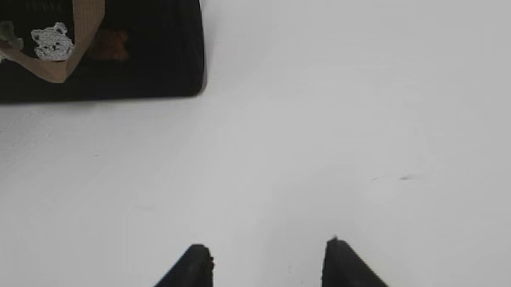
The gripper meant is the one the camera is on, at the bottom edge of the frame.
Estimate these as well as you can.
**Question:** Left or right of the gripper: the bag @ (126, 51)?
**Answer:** Left.

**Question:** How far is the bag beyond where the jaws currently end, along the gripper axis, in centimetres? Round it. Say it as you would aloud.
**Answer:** Thirty-one centimetres.

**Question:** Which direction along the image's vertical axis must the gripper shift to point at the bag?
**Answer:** Up.

